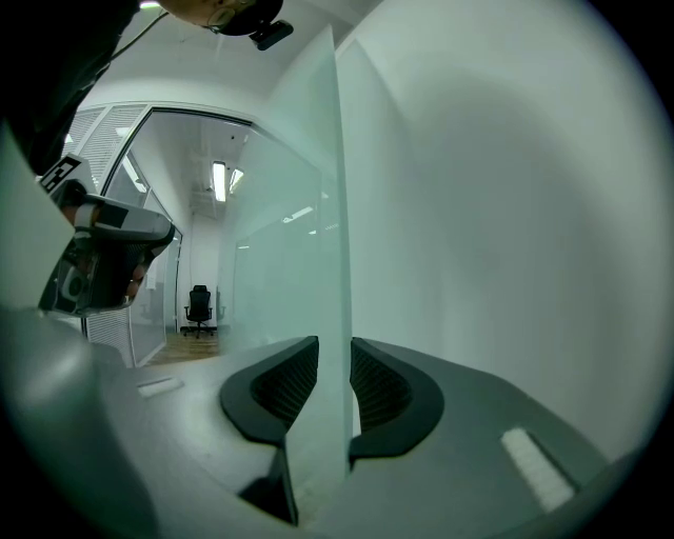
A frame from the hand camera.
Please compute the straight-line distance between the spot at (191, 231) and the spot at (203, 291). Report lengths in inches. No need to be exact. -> 65 in.
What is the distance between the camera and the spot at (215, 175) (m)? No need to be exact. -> 1.97 m.
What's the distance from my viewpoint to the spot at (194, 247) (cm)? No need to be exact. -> 315 cm.
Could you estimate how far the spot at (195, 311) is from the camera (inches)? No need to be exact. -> 102 in.
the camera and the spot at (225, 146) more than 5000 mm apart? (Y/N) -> N.
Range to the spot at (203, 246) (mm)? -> 3301 mm.
